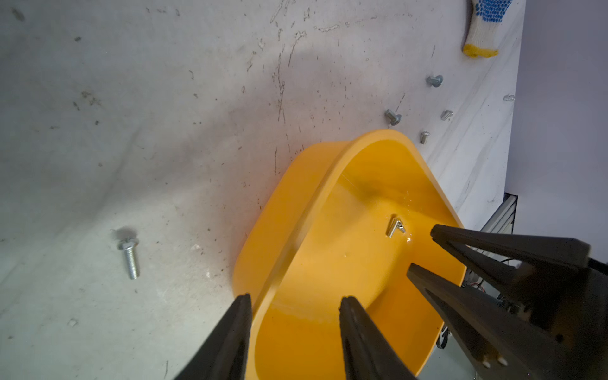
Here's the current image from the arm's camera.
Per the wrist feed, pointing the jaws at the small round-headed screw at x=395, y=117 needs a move up.
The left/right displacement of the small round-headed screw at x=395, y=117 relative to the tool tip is ten centimetres to the right.
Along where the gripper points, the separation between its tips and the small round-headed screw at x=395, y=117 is sixteen centimetres.
